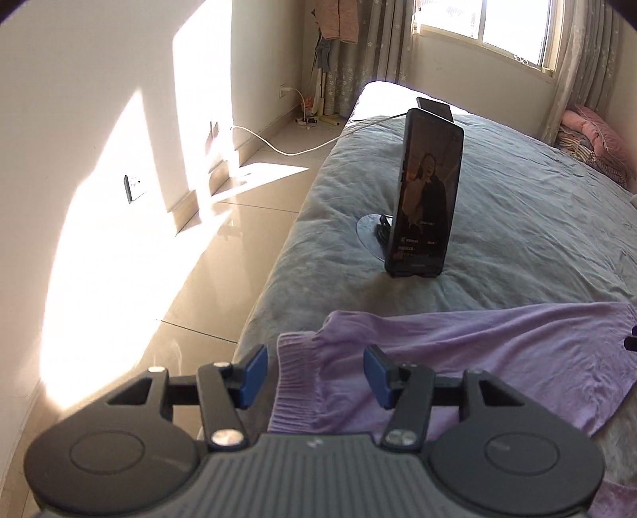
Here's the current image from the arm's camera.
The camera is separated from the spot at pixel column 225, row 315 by 78 centimeters.
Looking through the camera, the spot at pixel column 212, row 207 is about 114 centimeters away.
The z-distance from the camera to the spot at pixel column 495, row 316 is 25 centimeters.
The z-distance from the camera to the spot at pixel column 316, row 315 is 23 centimeters.
